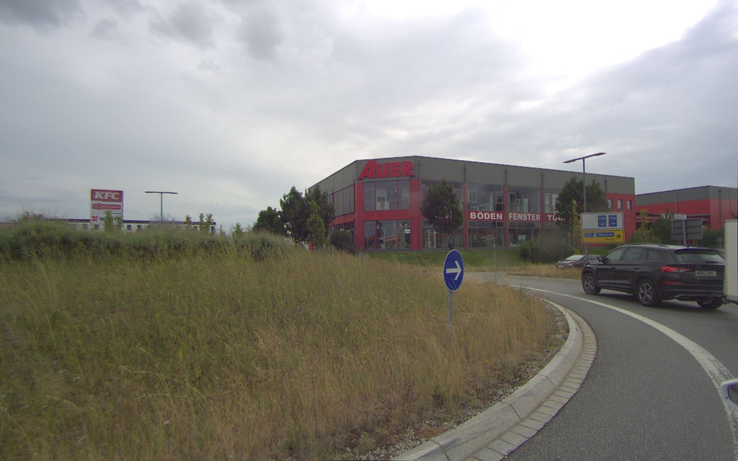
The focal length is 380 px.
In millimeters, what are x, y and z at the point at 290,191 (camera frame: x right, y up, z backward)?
(-10372, 5183, -48389)

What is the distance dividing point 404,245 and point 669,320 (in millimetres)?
37265

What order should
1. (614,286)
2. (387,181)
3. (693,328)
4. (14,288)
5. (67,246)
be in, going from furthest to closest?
(387,181) → (614,286) → (67,246) → (693,328) → (14,288)

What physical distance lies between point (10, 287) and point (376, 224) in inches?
1645

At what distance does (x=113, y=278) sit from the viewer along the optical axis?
6.17 m

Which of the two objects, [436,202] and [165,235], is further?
[436,202]

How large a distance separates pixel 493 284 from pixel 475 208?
38.3 meters

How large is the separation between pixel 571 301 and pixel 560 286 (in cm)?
472

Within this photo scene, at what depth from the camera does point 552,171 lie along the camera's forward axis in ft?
178

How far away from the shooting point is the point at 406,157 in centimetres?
4485

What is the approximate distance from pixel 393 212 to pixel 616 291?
3305cm

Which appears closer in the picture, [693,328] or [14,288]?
[14,288]

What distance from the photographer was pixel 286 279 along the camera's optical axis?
7.32 meters

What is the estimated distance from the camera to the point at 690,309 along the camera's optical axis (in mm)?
9106

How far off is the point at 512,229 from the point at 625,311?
161ft

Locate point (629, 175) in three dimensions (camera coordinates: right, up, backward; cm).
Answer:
(4172, 895, -6124)

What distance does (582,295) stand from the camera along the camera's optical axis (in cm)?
1144

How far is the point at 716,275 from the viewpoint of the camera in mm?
8997

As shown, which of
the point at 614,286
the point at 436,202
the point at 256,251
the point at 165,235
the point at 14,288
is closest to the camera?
the point at 14,288

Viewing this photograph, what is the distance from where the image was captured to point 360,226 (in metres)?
46.1

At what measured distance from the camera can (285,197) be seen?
49542 millimetres

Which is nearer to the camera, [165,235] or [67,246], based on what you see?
[67,246]

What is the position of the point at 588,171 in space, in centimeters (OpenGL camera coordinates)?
(3269, 896, -5719)
